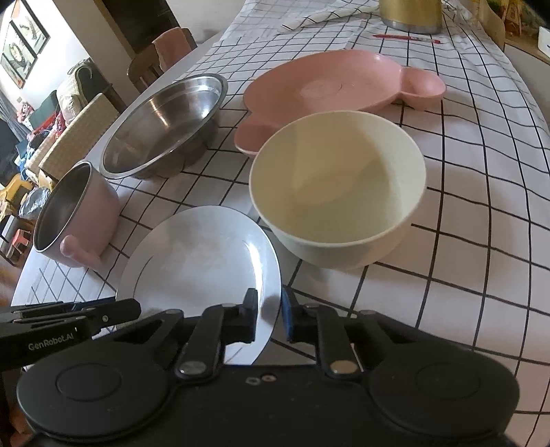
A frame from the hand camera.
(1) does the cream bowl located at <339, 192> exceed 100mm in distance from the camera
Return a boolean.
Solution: true
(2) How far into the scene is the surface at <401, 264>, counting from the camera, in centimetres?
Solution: Its depth is about 16.7cm.
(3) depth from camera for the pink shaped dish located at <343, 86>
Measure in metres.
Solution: I'd estimate 0.282m.
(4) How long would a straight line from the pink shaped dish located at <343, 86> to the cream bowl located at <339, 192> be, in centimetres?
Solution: Around 17.8cm, point to point.
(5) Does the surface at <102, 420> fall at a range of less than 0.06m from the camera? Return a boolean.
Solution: true
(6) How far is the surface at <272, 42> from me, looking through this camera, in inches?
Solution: Approximately 17.1in.
